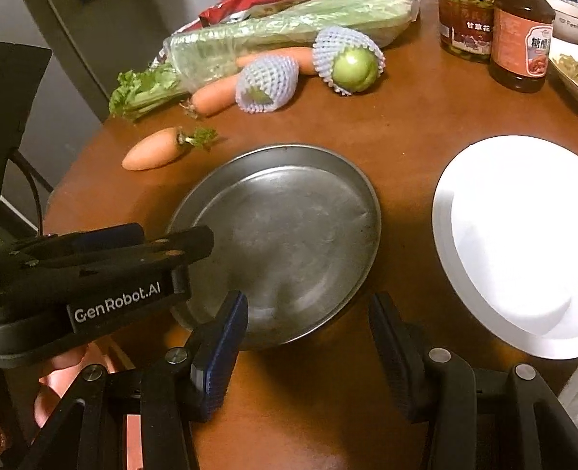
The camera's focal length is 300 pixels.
depth of the jar at <463, 18>
Around 205 millimetres.
Do you think pixel <253, 124> or pixel <127, 327> is closer to the camera?
Pixel <127, 327>.
Which one is deeper in the image, the dark sauce bottle at <521, 35> or pixel <472, 37>?
Pixel <472, 37>.
the depth at pixel <260, 440>?
Around 127 millimetres.
Could you tell me how far apart the dark sauce bottle at <521, 35> and pixel <138, 311> really are?
Around 318 millimetres.
